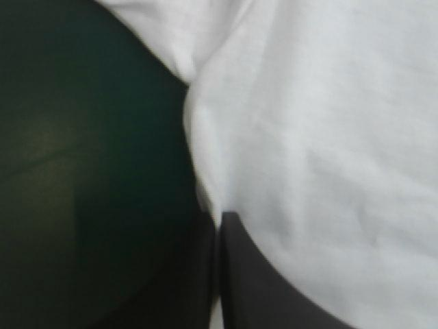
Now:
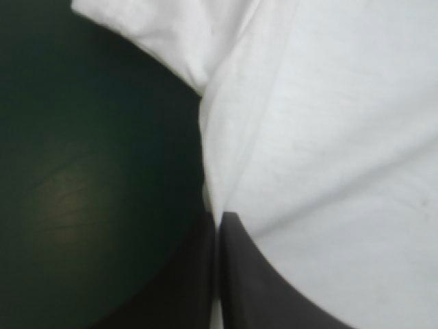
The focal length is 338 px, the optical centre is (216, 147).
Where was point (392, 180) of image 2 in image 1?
out of view
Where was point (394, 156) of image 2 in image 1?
out of view
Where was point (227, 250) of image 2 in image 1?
on the gripper
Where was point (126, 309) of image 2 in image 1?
on the gripper
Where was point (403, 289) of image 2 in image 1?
out of view
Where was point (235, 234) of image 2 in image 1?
on the gripper
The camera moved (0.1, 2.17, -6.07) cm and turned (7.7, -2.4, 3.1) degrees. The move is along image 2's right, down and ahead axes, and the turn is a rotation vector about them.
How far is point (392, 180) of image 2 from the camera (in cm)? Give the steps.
Match in image 1: out of view, so can't triangulate
Depth by eye ~ 16.4 cm
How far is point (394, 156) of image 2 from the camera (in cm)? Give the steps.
Match in image 1: out of view, so can't triangulate
Depth by eye ~ 16.3 cm
